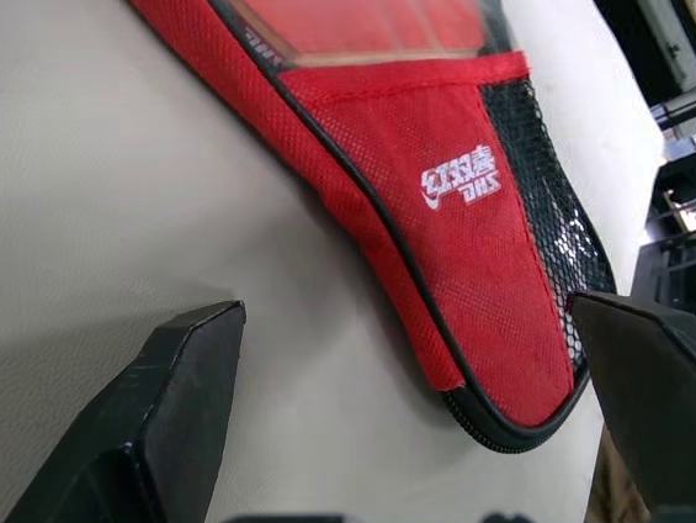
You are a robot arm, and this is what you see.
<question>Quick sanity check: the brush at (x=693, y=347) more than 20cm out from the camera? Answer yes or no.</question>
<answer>I'd need a view that shows the brush, and this one doesn't.</answer>
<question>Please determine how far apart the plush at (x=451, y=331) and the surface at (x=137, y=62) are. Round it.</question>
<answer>The camera can't see the plush from here.</answer>
